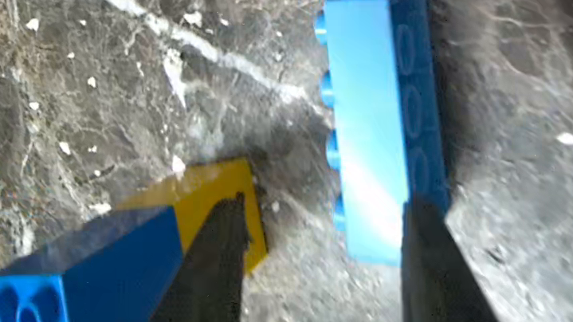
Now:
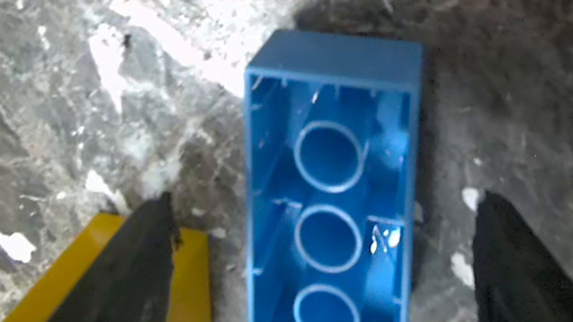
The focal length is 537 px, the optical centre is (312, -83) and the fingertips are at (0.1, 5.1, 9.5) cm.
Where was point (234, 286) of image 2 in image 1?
[270, 220]
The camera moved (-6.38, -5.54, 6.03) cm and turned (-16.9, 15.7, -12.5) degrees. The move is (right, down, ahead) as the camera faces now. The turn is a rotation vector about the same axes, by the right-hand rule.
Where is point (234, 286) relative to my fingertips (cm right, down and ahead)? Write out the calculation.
Same point in image 1: (270, 220)
Lens distortion: small
With the camera's turn undone = (270, 220) rotated by (16.9, -15.7, 12.5) degrees = (81, 20)
Shift in y = 20 - 286 = -266 px
Pixels from centre = 20 - (-83) = 103 px
Depth = (focal length * move down - pixels from centre * move ahead) / shift = (537 * (-5.54) - 103 * 6.03) / (-266) = (-2974.98 - 621.09) / (-266) = -3596.07 / (-266) = 13.5 cm
Right of the camera ≈ -2.0 cm
Down from the camera ≈ 8.7 cm
From the fingertips = (right, down, depth) - fingertips = (-2.0, 8.7, 13.5) - (0.1, 5.1, 9.5) = (-2.1, 3.6, 4.0) cm
Is that point where the fingertips would close? no
